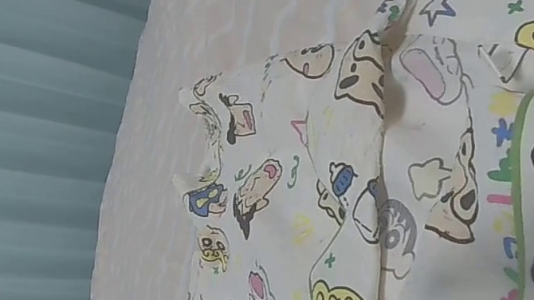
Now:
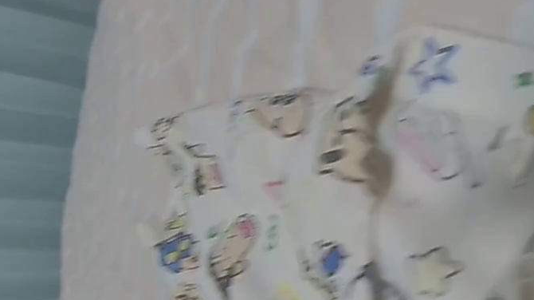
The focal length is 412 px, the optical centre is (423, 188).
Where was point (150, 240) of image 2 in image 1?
[182, 189]
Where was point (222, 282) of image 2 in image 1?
[244, 218]
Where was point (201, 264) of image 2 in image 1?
[227, 207]
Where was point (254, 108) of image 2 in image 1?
[286, 58]
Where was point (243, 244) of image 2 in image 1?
[267, 184]
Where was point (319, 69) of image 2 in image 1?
[345, 25]
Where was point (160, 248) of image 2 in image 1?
[191, 195]
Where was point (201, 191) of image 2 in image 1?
[233, 140]
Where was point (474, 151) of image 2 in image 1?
[471, 70]
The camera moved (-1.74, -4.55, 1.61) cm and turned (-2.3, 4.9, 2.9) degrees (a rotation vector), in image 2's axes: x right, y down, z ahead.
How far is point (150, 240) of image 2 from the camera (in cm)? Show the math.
Match in image 1: (182, 189)
Lens distortion: too large to triangulate
Depth ~ 32.0 cm
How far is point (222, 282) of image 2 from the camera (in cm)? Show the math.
Match in image 1: (244, 218)
Lens distortion: too large to triangulate
Depth ~ 26.4 cm
